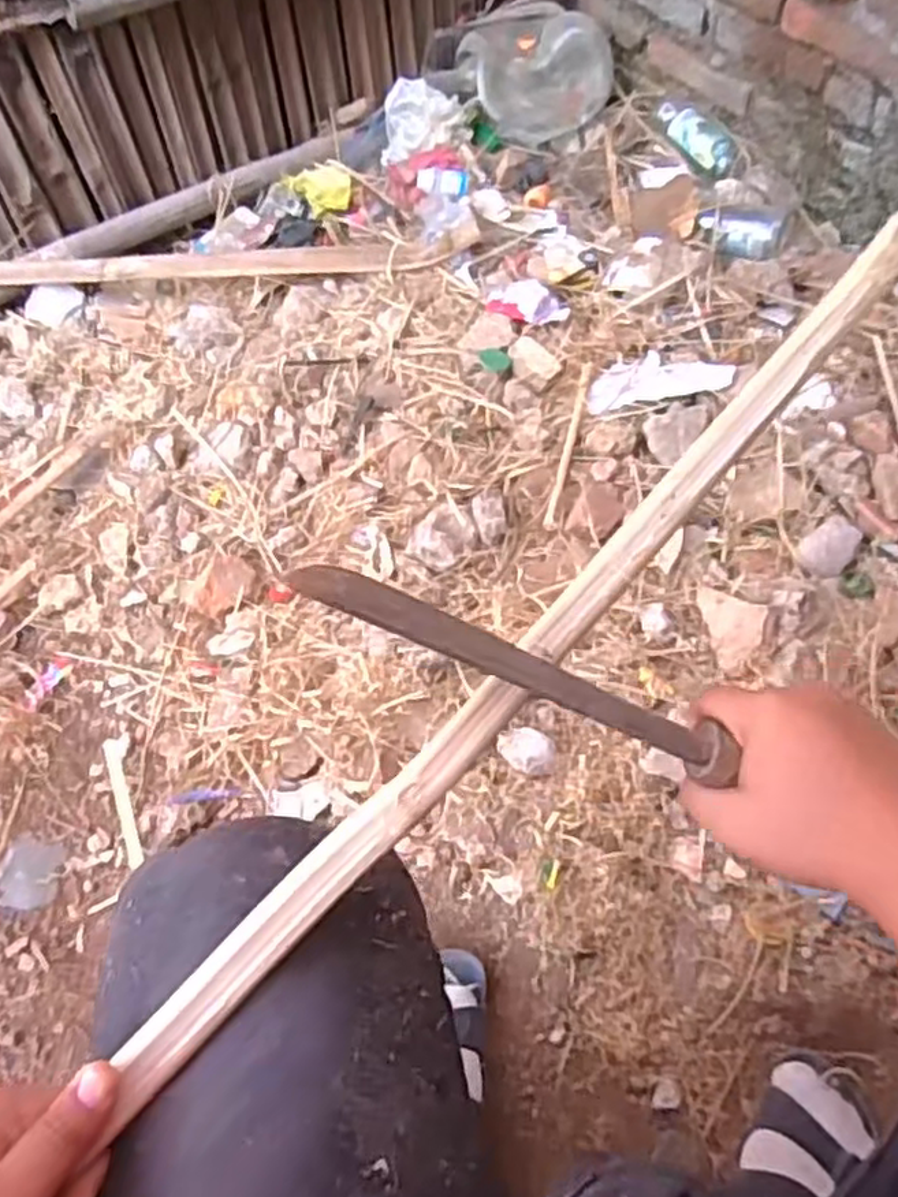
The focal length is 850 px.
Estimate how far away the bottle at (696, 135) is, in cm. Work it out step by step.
Edge pixels: (664, 101), (731, 174)
True span: about 14.8 cm
Span in the image = sqrt((731 - 664)^2 + (174 - 101)^2) = 99 px
Distance from the camera = focal length * true span / span in the image = 850 * 14.8 / 99 = 127.1 cm
